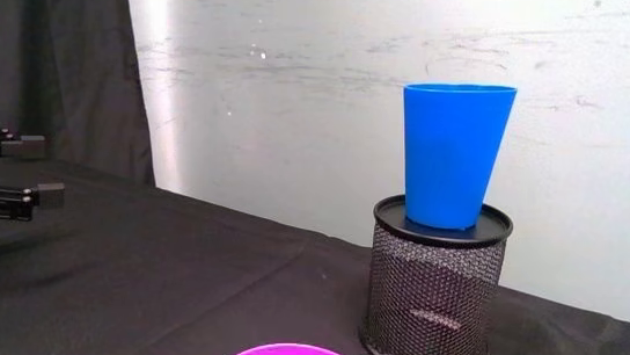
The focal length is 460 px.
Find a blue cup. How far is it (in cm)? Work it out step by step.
Position in the image: (453, 122)
Endpoints: (406, 155), (495, 157)
Apparent size = √((495 - 406)² + (157 - 155)²) = 89 px
Actual size ≈ 4.9 cm
Distance = focal length · actual size / apparent size = 460 · 4.9 / 89 = 25.3 cm
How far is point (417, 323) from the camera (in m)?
0.28
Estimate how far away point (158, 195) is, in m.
0.64
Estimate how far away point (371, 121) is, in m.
0.75
